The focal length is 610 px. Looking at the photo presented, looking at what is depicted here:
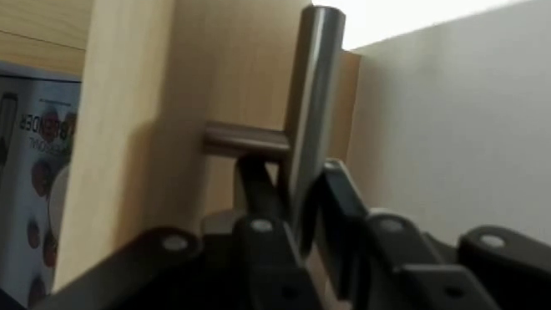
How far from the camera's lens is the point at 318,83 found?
0.160 meters

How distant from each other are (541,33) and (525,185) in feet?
0.366

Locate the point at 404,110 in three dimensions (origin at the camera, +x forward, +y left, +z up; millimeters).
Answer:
(545, -108, 38)

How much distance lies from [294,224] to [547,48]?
1.244 ft

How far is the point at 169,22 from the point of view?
0.439ft

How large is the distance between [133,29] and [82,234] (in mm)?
48

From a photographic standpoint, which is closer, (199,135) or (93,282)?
(93,282)

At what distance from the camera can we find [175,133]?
146 millimetres

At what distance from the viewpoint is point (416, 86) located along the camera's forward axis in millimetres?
541

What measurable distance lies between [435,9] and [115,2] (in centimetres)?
44.3

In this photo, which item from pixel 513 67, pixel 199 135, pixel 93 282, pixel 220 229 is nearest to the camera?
pixel 93 282

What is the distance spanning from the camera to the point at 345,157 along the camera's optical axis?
0.575 meters

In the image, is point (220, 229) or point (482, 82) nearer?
point (220, 229)

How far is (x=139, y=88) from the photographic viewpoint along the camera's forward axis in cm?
13.4

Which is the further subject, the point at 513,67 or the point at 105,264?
the point at 513,67

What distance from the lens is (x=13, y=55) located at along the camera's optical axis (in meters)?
0.329

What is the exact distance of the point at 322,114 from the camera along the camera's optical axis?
0.162m

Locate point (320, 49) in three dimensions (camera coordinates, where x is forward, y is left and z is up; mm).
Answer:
(160, -11, 27)

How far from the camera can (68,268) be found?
0.137 m

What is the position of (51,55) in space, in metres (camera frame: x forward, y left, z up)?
(0.347, 0.132, 0.059)

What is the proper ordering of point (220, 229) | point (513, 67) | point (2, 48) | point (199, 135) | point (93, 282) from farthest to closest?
point (513, 67), point (2, 48), point (199, 135), point (220, 229), point (93, 282)

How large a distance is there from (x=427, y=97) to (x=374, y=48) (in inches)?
2.81

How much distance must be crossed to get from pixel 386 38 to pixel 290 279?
1.594 feet
